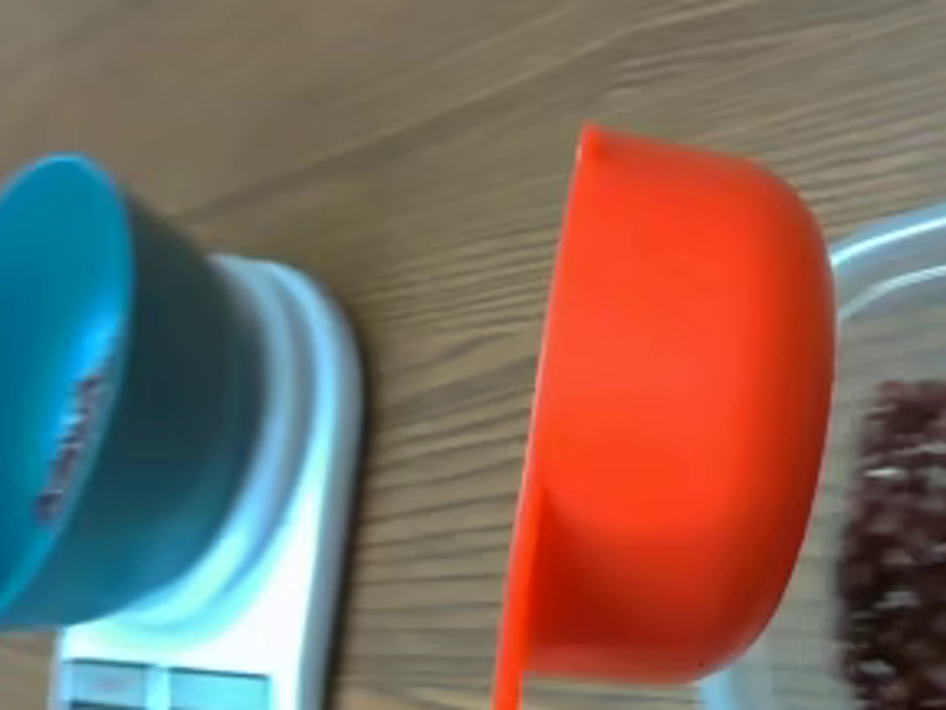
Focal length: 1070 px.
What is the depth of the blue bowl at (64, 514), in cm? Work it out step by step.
Actual size ≈ 13.6 cm
Edge pixels: (6, 629), (146, 208)
Size in the image = √((146 − 6)² + (629 − 208)²) = 444 px
Depth = focal length × actual size ÷ size in the image = 1070 × 13.6 ÷ 444 = 32.8 cm
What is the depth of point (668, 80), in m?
0.336
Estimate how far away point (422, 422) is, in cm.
37.1
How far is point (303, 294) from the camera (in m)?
0.393
